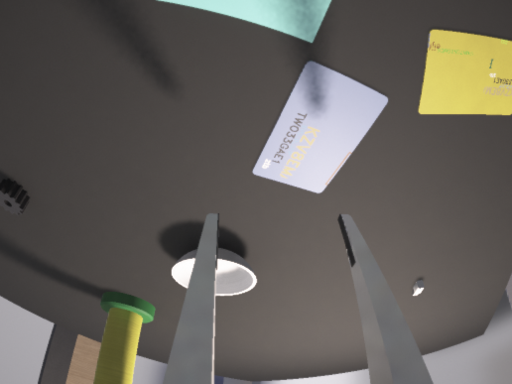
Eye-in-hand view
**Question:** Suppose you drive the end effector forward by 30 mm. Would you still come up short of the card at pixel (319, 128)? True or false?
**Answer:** True.

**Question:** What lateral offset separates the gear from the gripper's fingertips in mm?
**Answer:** Left by 230 mm.

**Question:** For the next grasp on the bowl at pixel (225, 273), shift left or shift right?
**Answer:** Left.

